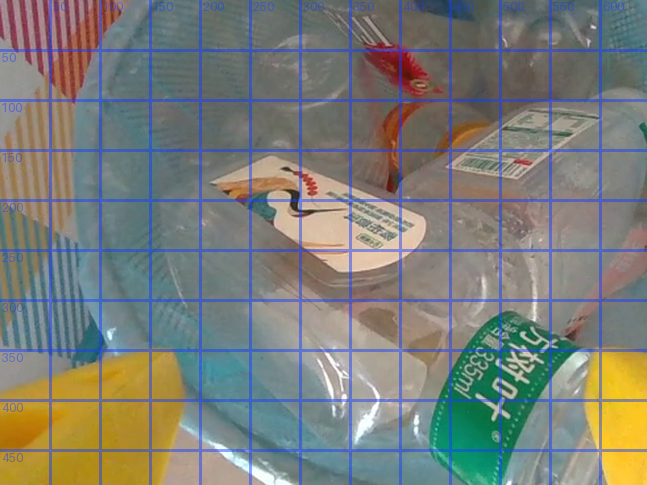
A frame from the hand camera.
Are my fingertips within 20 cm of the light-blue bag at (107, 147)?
yes
